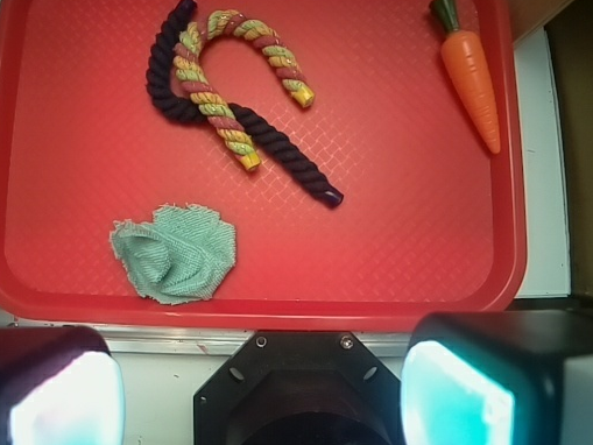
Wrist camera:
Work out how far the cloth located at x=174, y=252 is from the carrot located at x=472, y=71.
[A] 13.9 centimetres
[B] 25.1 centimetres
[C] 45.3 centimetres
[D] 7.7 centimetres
[B]
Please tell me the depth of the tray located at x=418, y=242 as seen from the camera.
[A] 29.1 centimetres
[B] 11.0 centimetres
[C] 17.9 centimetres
[A]
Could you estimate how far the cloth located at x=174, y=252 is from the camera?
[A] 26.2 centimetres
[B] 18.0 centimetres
[A]
